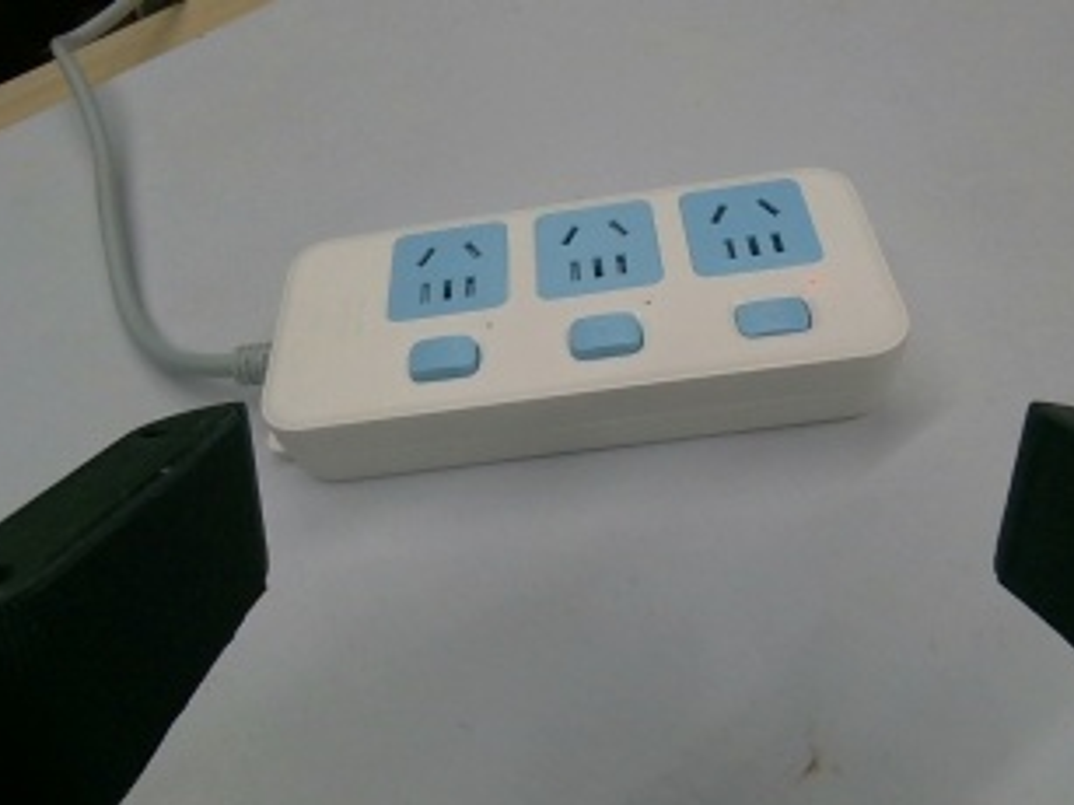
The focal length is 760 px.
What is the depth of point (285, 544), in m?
0.208
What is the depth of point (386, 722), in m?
0.178
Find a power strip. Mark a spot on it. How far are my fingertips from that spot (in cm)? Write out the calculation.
Where the fingertips would meet: pixel (641, 434), depth ~ 11.2 cm
Power strip: pixel (669, 313), depth ~ 19.5 cm
Ahead = object depth - fingertip depth = 19.5 - 11.2 = 8.3 cm
Right of the fingertips ~ 1.5 cm
Down from the fingertips ~ -3.0 cm
Distance = sqrt(ahead**2 + right**2 + down**2) = sqrt(8.3**2 + 1.5**2 + (-3.0)**2) = 9.0 cm
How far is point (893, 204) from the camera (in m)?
0.246
